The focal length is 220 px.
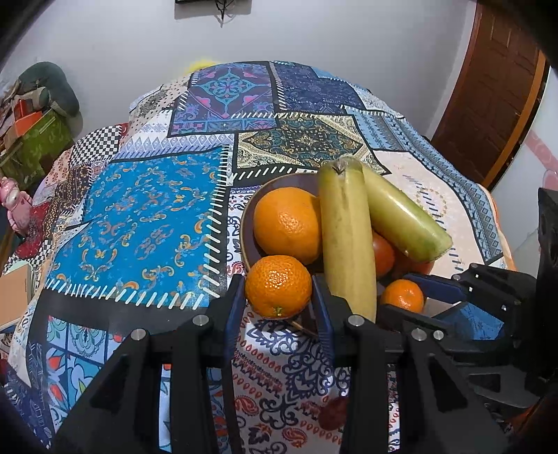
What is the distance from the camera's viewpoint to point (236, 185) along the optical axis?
9.80 inches

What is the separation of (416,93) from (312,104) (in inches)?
68.28

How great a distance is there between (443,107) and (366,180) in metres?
2.27

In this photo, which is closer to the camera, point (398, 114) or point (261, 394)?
point (261, 394)

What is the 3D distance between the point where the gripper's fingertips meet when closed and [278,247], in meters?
0.03

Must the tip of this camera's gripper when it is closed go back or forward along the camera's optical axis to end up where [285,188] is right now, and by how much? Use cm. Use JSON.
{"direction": "forward", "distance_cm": 3.1}

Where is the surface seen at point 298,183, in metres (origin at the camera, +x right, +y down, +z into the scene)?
(0.020, -0.045, 0.230)

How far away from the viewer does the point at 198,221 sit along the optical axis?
19.1 centimetres

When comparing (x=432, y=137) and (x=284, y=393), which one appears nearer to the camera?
(x=284, y=393)

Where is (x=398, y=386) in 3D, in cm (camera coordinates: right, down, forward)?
(4.5, 6.1, 5.5)

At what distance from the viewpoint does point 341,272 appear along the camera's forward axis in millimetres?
118

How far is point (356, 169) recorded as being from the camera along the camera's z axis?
0.420 ft

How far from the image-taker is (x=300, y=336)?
0.458 feet

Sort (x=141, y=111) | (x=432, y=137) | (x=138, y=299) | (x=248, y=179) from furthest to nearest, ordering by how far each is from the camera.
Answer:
(x=432, y=137)
(x=141, y=111)
(x=248, y=179)
(x=138, y=299)

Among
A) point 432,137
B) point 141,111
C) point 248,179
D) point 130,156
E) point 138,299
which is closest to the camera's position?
point 138,299

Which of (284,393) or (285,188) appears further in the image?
(285,188)

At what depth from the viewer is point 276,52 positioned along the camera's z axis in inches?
37.84

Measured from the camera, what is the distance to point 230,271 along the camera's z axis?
0.17 m

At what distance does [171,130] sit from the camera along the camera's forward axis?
32.3 cm

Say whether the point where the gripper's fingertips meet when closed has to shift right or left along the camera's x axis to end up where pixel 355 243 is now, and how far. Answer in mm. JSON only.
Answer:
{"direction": "right", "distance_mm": 44}

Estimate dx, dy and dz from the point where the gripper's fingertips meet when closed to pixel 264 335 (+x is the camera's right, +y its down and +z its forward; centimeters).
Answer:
(-1.1, 4.3, 0.8)

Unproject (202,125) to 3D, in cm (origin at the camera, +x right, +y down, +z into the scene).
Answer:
(-14.0, -18.0, 33.8)

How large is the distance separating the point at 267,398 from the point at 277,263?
0.09 metres

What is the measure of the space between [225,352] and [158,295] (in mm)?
110

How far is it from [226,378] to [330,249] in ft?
0.36

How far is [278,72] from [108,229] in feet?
1.66

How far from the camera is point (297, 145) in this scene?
1.076ft
